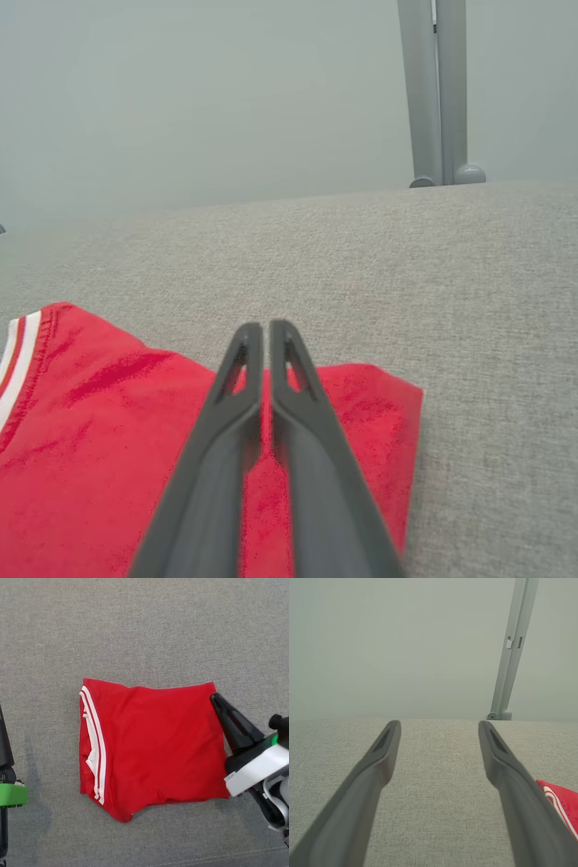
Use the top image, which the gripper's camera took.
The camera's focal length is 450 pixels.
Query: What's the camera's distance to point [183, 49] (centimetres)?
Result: ~64.6cm
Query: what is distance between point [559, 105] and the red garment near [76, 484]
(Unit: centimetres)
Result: ~62.8cm
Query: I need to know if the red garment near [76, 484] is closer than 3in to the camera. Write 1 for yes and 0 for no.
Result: 0
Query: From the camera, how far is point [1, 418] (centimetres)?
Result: ~20.1cm
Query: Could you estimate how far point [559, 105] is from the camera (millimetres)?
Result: ~556mm
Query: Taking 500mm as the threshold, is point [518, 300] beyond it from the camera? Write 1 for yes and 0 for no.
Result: 0
